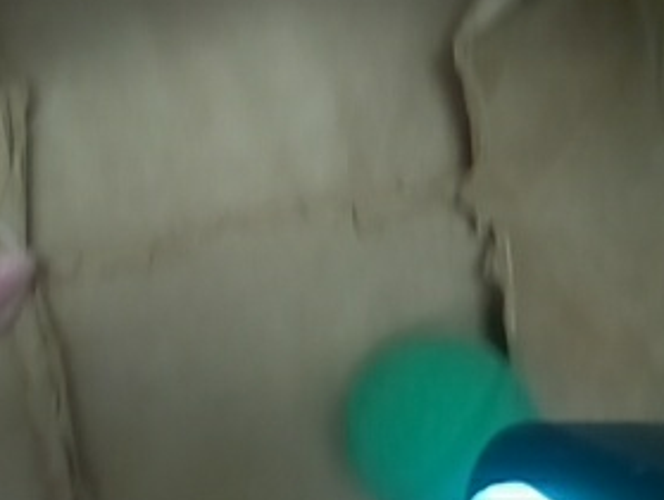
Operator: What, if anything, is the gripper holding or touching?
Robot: It is not clear from this photo whether the gripper is holding or touching anything.
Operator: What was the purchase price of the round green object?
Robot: The photo cannot show its price.
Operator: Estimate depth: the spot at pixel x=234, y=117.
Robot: 0.176 m
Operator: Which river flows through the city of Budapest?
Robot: The Danube
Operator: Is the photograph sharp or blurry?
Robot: It is blurry.
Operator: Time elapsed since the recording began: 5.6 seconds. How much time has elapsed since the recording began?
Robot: 5.6 seconds
